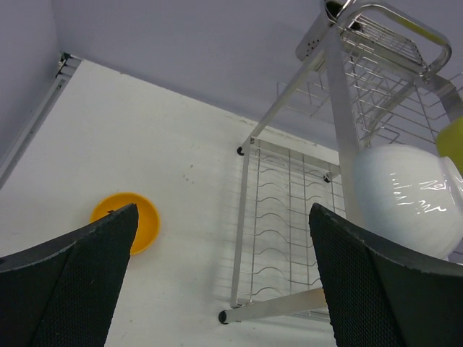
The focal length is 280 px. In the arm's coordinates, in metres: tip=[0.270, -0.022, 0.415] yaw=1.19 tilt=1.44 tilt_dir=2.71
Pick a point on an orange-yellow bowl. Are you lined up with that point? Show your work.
Orange-yellow bowl: pixel (148, 229)
Going straight down, the gripper lands at: (138, 318)
Error right in the picture ≈ -0.011 m (as if seen from straight overhead; perspective puts the point's pixel right of the landing spot)
Error up in the picture ≈ 0.138 m
Picture right, in the arm's axes = (cos(yaw), sin(yaw)) = (cos(1.19), sin(1.19)) = (0.372, 0.928)
Picture up, in the arm's axes = (-sin(yaw), cos(yaw)) = (-0.928, 0.372)
Move = error right × picture right + error up × picture up = -0.011 × (0.372, 0.928) + 0.138 × (-0.928, 0.372) = (-0.132, 0.041) m
Target = tip + move = (0.270, -0.022) + (-0.132, 0.041) = (0.138, 0.019) m
Distance to move = √((-0.132)² + 0.041²) = 0.138 m
Lined up (within 0.02 m)? 0.138 ≥ 0.02, so no
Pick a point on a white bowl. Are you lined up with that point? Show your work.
White bowl: pixel (409, 188)
Going straight down, the gripper lands at: (138, 318)
Error right in the picture ≈ 0.155 m
Error up in the picture ≈ 0.052 m
Picture right, in the arm's axes = (cos(yaw), sin(yaw)) = (cos(1.19), sin(1.19)) = (0.372, 0.928)
Picture up, in the arm's axes = (-sin(yaw), cos(yaw)) = (-0.928, 0.372)
Move = error right × picture right + error up × picture up = 0.155 × (0.372, 0.928) + 0.052 × (-0.928, 0.372) = (0.009, 0.163) m
Target = tip + move = (0.270, -0.022) + (0.009, 0.163) = (0.279, 0.141) m
Distance to move = √(0.009² + 0.163²) = 0.163 m
Lined up (within 0.02 m)? 0.163 ≥ 0.02, so no
